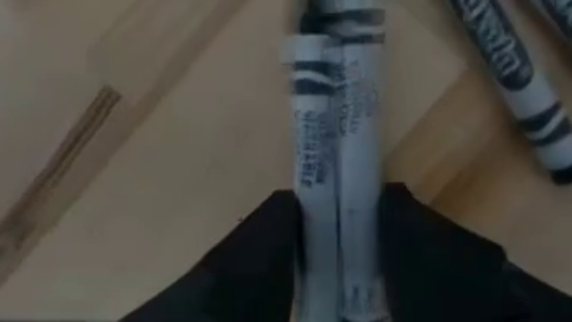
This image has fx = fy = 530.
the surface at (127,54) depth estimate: 104 mm
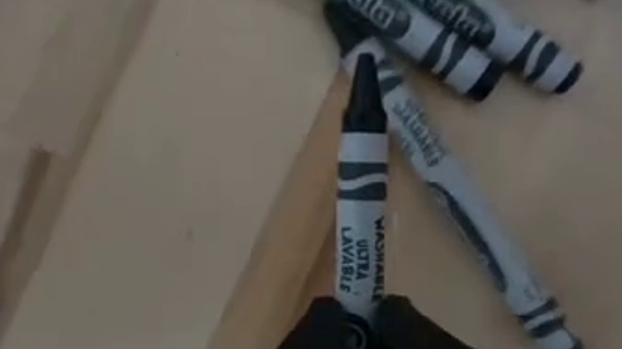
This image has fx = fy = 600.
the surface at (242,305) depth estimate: 137 mm
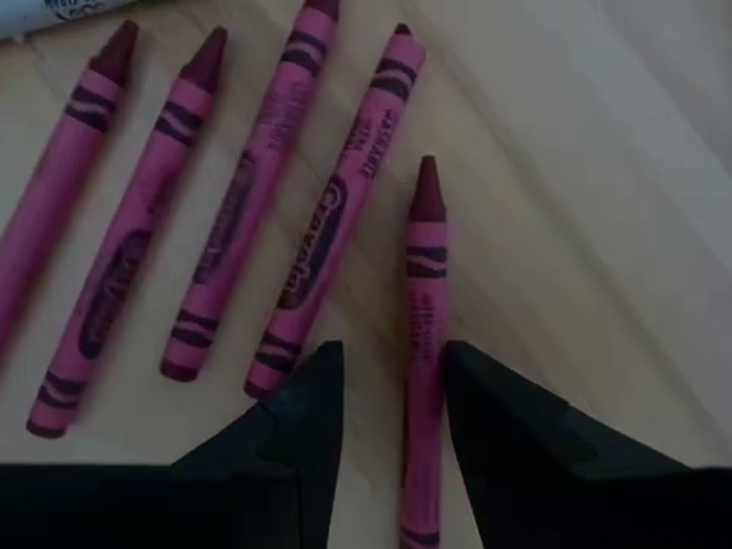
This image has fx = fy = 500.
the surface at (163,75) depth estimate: 101 mm
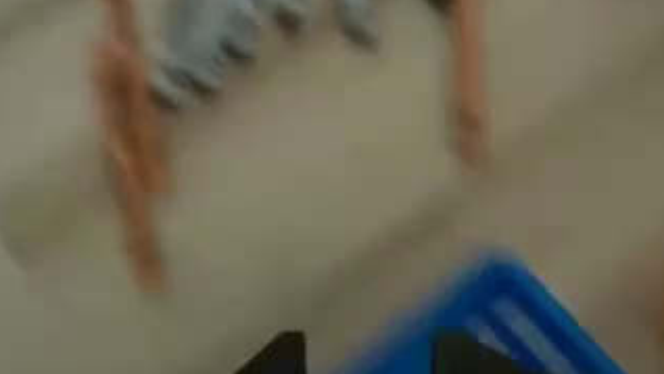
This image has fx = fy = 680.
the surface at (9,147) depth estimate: 240 mm
